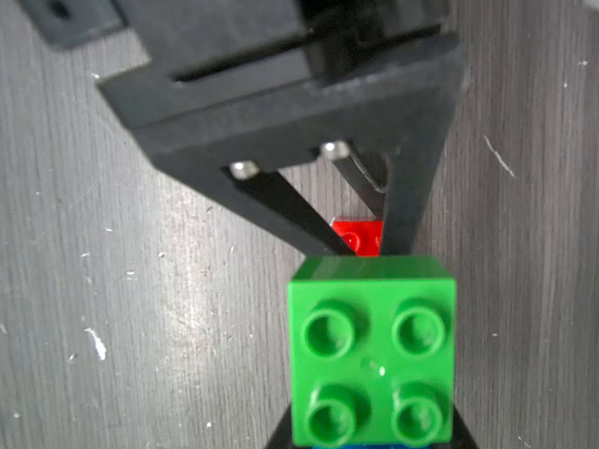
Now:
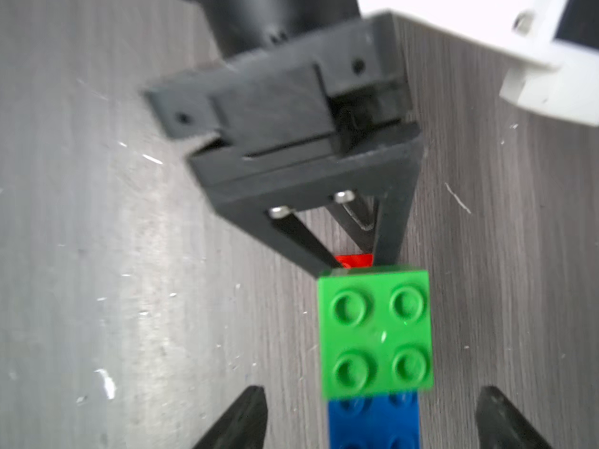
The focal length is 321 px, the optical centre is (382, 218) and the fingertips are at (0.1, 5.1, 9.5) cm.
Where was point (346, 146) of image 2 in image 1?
[338, 68]
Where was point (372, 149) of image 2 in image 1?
[376, 72]
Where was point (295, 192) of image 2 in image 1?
[259, 141]
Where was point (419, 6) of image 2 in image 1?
out of view
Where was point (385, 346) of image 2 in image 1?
[384, 382]
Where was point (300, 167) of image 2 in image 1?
[262, 101]
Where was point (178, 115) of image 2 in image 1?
[51, 2]
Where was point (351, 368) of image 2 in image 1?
[334, 411]
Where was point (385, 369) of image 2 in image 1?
[383, 413]
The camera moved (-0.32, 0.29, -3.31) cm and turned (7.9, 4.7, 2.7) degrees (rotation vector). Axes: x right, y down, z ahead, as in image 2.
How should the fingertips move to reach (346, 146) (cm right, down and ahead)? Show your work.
Same point in image 1: (338, 68)
Lens distortion: small
With the camera's turn undone = (338, 68) rotated by (-7.9, -4.7, -2.7) degrees = (308, 120)
Disparity in x = 308 - 346 = -38 px
Pixels from centre = 308 - 382 = -74 px
Depth = (focal length * move right - pixels from centre * move ahead) / disparity = (321 * (-0.32) - (-74) * (-3.31)) / (-38) = (-102.72 - 244.94) / (-38) = -347.66 / (-38) = 9.1 cm
Right of the camera: about -1.0 cm
Down from the camera: about -1.9 cm
Offset = (right, down, depth) - fingertips = (-1.0, -1.9, 9.1) - (0.1, 5.1, 9.5) = (-1.1, -7.0, -0.4) cm
Between the fingers? no
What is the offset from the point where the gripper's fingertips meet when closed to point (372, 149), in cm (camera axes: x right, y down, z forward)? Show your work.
Same point in image 1: (376, 72)
Lens distortion: small
With the camera's turn undone = (376, 72) rotated by (-7.9, -4.7, -2.7) degrees = (345, 123)
Disparity in x = 345 - 372 = -27 px
Pixels from centre = 345 - 382 = -37 px
Depth = (focal length * move right - pixels from centre * move ahead) / disparity = (321 * (-0.32) - (-37) * (-3.31)) / (-27) = (-102.72 - 122.47) / (-27) = -225.19 / (-27) = 8.3 cm
Right of the camera = (x - centre x) * depth / focal length = (372 - 382) * 8.3 / 321 = -0.3 cm
Down from the camera = (y - centre y) * depth / focal length = (149 - 218) * 8.3 / 321 = -1.8 cm
Offset = (right, down, depth) - fingertips = (-0.3, -1.8, 8.3) - (0.1, 5.1, 9.5) = (-0.4, -6.9, -1.2) cm
Between the fingers? no
